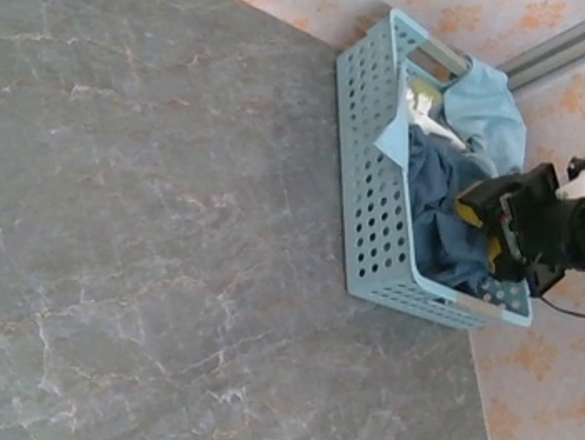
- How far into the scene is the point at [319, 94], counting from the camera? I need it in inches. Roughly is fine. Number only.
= 27
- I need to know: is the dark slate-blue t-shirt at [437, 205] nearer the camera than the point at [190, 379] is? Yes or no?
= No
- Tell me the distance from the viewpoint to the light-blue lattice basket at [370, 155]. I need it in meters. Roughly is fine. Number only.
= 0.62
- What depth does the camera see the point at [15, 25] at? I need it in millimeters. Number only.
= 449
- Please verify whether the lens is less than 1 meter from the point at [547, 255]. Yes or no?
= Yes
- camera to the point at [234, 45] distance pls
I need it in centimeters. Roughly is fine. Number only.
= 60
